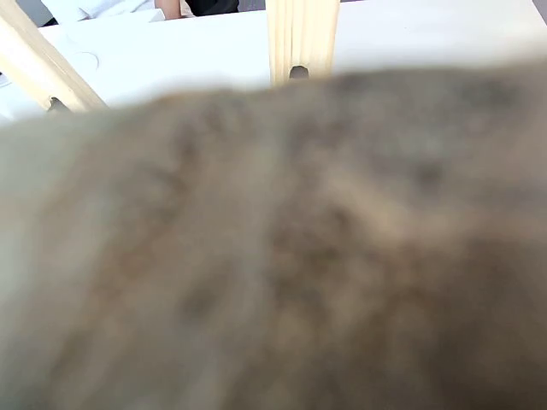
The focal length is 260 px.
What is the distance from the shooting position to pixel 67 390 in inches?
1.96

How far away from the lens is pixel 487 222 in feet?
0.210

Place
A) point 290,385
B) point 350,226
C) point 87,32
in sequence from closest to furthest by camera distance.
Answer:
point 290,385 → point 350,226 → point 87,32

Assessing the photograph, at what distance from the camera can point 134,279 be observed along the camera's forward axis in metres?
0.063

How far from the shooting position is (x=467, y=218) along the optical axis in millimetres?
65

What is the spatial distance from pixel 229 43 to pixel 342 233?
20.38 inches

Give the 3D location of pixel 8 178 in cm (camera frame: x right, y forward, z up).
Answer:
(-9.2, 8.6, 1.4)

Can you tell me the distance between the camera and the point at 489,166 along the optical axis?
0.239 ft

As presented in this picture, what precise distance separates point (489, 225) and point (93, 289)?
9.7 cm

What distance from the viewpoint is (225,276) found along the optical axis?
6.1 cm

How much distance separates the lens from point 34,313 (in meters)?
0.060

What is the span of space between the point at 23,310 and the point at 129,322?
0.095 feet

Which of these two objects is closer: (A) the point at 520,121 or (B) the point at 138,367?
(B) the point at 138,367

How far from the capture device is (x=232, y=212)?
0.242 feet

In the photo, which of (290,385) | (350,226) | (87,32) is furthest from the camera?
(87,32)

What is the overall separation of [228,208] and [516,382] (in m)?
0.074

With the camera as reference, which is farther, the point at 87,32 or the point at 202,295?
the point at 87,32

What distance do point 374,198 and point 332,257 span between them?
0.075 ft

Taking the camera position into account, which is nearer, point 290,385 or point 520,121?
point 290,385

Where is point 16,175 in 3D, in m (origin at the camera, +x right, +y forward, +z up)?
(-0.089, 0.086, 0.016)

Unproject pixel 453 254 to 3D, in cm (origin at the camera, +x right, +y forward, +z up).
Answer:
(4.0, 6.1, -0.8)

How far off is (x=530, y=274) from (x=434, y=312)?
0.026m

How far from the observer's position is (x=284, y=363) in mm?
50
